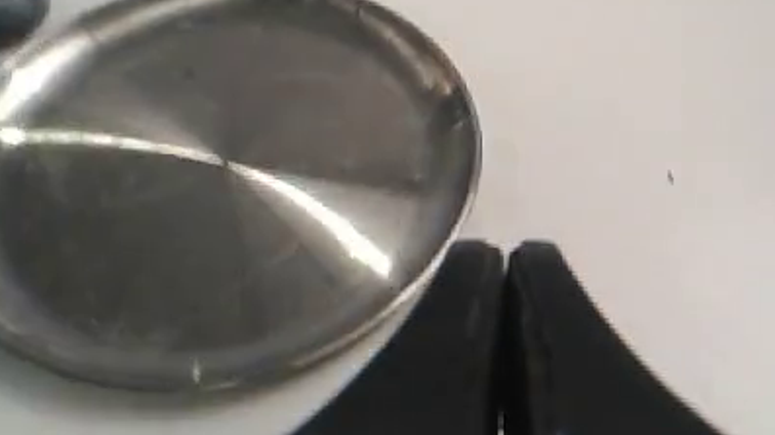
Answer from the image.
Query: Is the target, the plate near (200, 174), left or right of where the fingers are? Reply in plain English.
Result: Aligning the TCP with the plate near (200, 174) requires a shift to the left.
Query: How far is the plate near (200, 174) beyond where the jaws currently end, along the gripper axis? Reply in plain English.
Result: The fingertips would come level with the plate near (200, 174) after a forward move of 13.6 inches.
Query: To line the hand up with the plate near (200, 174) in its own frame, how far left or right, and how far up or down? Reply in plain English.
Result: To line the gripper up with the plate near (200, 174) in its own frame, it should move 5.7 inches to the left and 5.4 inches down.
